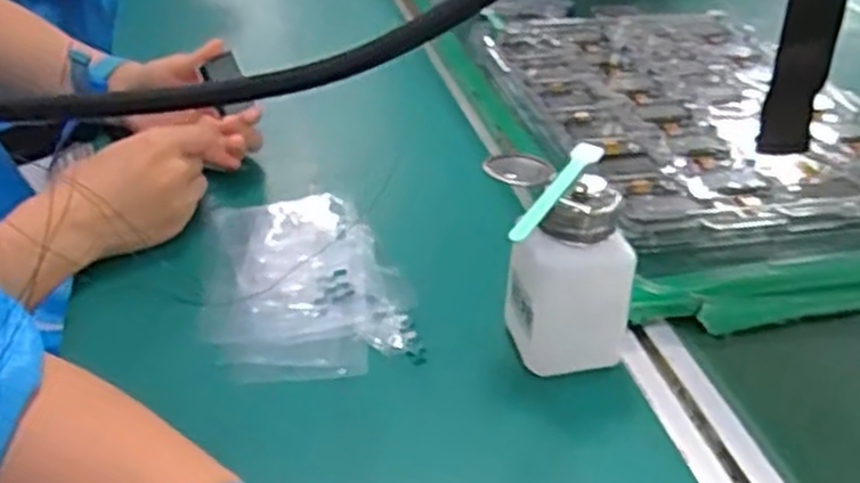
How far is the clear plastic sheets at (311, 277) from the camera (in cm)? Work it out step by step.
Edge pixels: (203, 290), (412, 292)
Physical size ≈ 12.8 cm
Apparent size = sqrt((412 - 203)^2 + (292 - 290)^2) = 209 px
Focal length ≈ 870 px
Depth = focal length * physical size / apparent size = 870 * 12.8 / 209 = 53.3 cm
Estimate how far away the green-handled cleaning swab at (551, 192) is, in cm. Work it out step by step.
Edge pixels: (595, 145), (508, 238)
Physical size ≈ 6.3 cm
Apparent size = sqrt((595 - 508)^2 + (238 - 145)^2) = 127 px
Depth = focal length * physical size / apparent size = 870 * 6.3 / 127 = 43.2 cm
